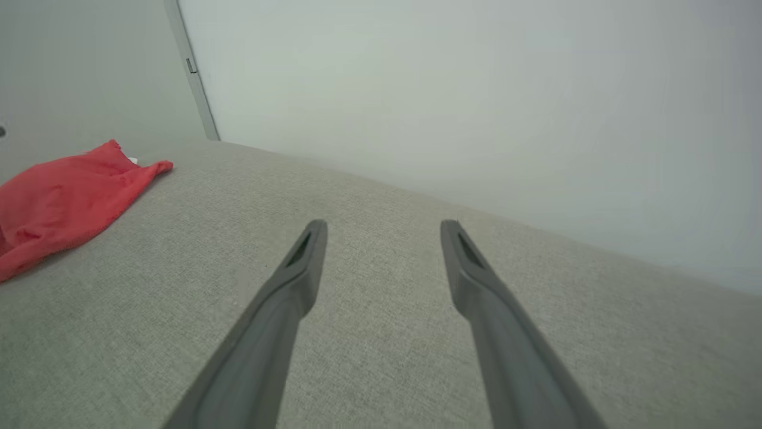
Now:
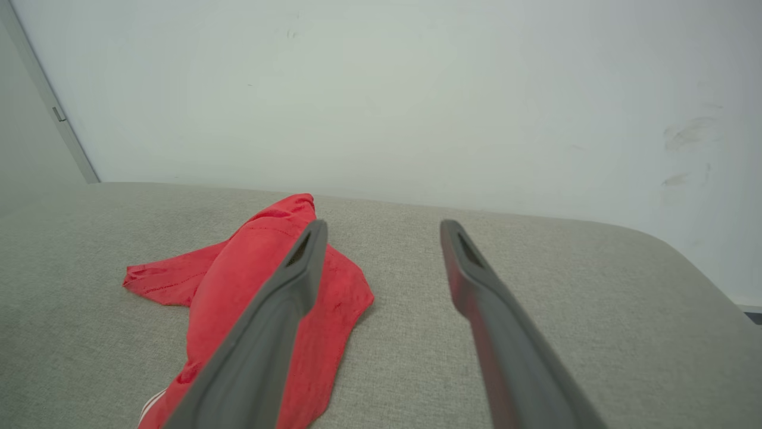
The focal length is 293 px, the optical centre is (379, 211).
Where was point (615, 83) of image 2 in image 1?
out of view
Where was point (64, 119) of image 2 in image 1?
[195, 71]
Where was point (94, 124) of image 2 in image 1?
[222, 80]
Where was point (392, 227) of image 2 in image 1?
[578, 289]
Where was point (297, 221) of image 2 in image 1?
hidden
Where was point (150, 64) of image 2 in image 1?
[283, 18]
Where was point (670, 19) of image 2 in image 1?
out of view
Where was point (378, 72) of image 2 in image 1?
[574, 45]
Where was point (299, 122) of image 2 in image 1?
[437, 103]
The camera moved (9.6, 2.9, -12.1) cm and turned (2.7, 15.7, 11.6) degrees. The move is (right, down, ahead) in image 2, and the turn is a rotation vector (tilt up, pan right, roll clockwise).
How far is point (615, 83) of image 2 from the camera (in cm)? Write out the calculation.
Same point in image 1: out of view, so can't triangulate
Estimated depth: about 48.4 cm
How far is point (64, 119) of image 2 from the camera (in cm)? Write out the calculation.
Same point in image 1: (195, 71)
Lens distortion: too large to triangulate
Estimated depth: about 71.5 cm
